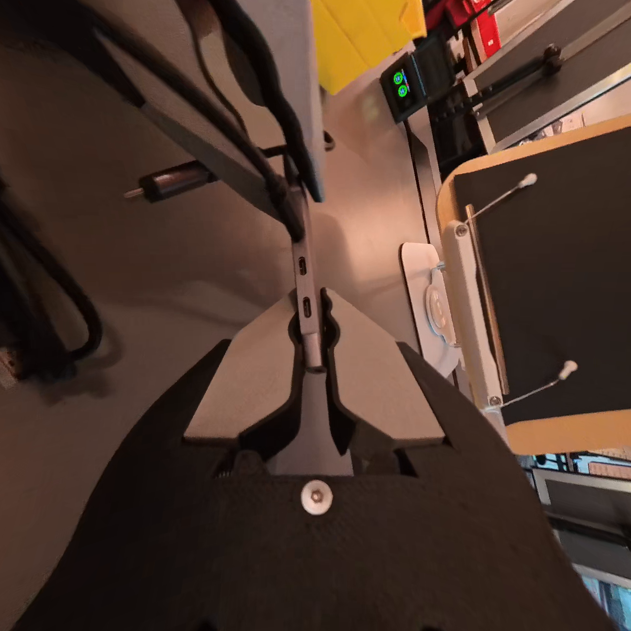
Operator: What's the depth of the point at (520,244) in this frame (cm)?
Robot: Approximately 28.8 cm.
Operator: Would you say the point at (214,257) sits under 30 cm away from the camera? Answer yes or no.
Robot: yes
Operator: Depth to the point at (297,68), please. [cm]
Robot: Approximately 9.4 cm.
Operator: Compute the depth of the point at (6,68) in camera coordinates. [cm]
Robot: Depth: 11.3 cm.
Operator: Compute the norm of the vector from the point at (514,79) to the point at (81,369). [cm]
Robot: It comes to 91.0 cm.
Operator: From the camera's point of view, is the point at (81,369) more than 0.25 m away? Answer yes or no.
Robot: no
